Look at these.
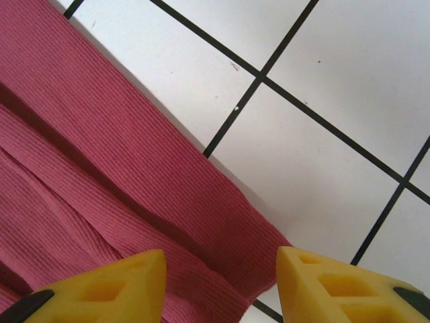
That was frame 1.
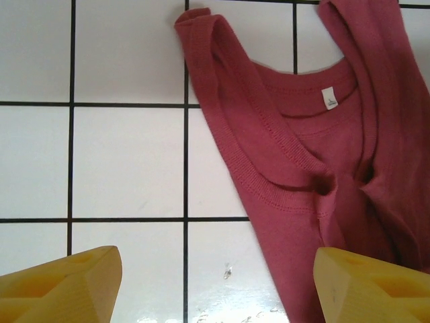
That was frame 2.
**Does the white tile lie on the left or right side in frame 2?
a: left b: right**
a: left

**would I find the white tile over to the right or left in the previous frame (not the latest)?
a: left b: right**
b: right

